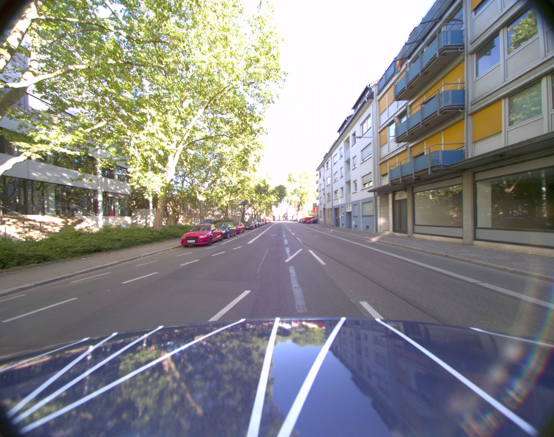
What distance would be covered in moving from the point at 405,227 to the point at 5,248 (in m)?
19.5

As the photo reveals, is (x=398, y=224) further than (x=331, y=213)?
No

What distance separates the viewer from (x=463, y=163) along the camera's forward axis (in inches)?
323

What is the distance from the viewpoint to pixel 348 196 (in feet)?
81.7

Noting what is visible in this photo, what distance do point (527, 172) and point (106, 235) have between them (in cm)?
1943

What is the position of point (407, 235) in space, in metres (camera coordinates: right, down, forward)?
(8.94, 0.99, 13.43)

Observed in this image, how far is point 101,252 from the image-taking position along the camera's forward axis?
9.50 metres

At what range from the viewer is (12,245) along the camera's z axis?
275 inches

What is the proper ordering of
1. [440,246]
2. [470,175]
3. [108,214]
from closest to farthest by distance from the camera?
[470,175] < [440,246] < [108,214]

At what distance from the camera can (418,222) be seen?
12.8m

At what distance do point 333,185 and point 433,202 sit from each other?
1959cm

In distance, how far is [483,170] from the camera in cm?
826

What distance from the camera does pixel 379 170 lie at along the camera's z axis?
55.6 ft

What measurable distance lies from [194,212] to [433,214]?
5312 cm

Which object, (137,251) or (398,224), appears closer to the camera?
(137,251)

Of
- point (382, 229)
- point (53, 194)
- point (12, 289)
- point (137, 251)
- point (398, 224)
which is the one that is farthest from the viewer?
point (53, 194)

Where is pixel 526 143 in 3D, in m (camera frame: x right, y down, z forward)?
(8.84, -2.76, 6.92)

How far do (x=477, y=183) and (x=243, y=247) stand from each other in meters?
12.0

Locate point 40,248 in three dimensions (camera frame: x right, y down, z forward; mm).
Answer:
(-8945, 1044, 7333)

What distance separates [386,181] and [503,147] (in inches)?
336

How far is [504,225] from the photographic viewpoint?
1274 cm

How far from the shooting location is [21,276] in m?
6.29

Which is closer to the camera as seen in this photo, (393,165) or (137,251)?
(137,251)
